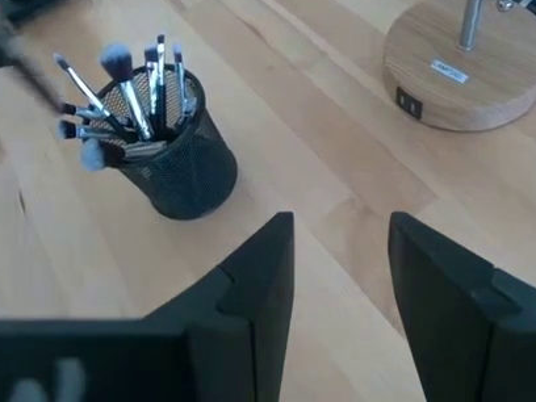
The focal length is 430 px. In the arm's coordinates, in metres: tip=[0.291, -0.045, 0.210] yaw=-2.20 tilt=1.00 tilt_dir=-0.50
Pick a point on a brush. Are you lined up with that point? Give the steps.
Brush: pixel (116, 59)
Going straight down, the gripper lands at: (387, 382)
Gap right in the image ≈ -0.151 m
Gap up in the image ≈ 0.171 m
Image right, in the arm's axes = (cos(yaw), sin(yaw)) = (cos(-2.20), sin(-2.20)) = (-0.589, -0.808)
Image up, in the arm's axes = (-sin(yaw), cos(yaw)) = (0.808, -0.589)
Move = gap right · image right + gap up · image up = -0.151 · (-0.589, -0.808) + 0.171 · (0.808, -0.589) = (0.227, 0.021) m
New position = tip + move = (0.291, -0.045) + (0.227, 0.021) = (0.518, -0.024) m
Length of the move = √(0.227² + 0.021²) = 0.228 m
Lined up (within 0.02 m)? 0.228 ≥ 0.02, so no
